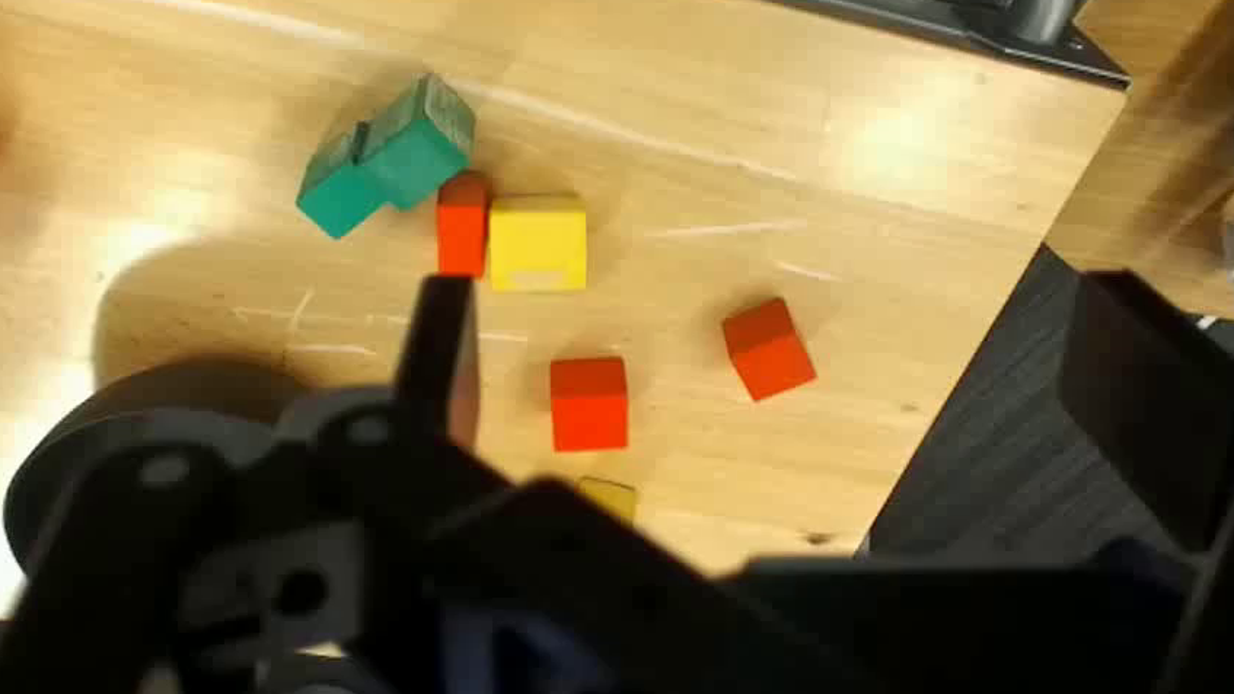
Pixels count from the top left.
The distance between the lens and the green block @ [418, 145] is 40.5 cm.
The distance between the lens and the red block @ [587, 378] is 51.5 cm.
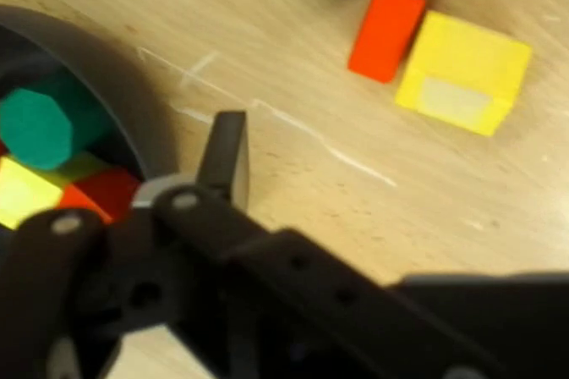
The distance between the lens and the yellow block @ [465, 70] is 22.4 cm.
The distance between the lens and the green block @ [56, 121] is 27.1 cm.
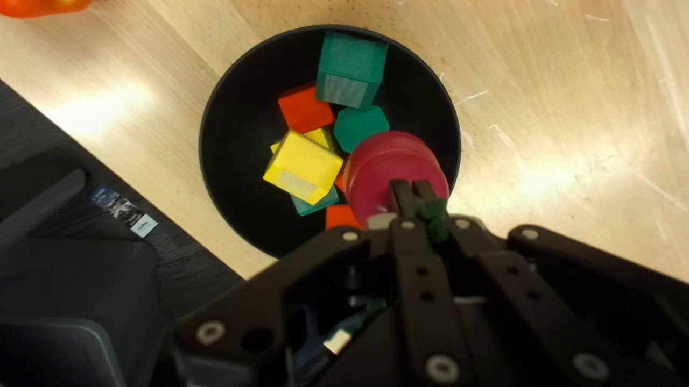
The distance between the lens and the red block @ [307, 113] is 27.4 cm.
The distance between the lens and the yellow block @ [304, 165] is 26.9 cm.
